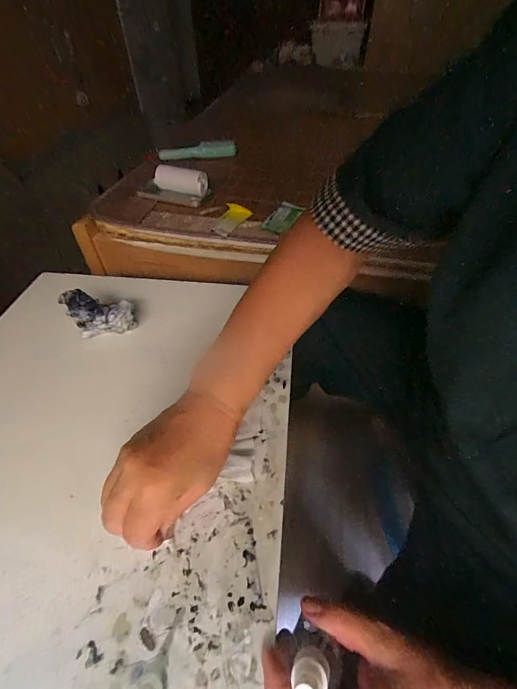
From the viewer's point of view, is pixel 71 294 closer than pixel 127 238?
Yes

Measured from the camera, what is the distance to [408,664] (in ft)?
0.728

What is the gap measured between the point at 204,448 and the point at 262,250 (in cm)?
41.6

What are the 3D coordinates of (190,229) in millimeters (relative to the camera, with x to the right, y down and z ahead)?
(-118, -210, 584)

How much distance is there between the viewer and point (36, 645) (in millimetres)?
245

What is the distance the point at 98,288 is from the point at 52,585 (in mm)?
349

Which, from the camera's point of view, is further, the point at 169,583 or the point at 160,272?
the point at 160,272

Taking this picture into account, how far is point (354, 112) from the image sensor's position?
55.9 centimetres

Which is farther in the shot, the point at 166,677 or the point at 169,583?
the point at 169,583

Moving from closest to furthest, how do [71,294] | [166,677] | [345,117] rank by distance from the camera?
[166,677], [71,294], [345,117]

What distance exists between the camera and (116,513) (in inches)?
9.78

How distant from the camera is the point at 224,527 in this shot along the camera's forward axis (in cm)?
28.7

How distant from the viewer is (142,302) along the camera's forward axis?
0.471 metres

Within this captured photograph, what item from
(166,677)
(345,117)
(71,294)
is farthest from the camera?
(345,117)

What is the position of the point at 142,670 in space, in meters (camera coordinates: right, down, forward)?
(-0.076, 0.214, 0.236)

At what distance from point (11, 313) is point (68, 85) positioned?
1.047 ft

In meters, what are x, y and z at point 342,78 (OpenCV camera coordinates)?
(0.135, -0.425, 0.496)

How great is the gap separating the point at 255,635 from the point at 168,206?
0.638 m

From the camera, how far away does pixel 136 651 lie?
24.1 cm

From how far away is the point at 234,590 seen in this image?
0.851ft

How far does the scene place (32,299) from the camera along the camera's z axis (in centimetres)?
46.8

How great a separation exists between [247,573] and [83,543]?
135mm

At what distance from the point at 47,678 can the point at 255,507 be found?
166 millimetres
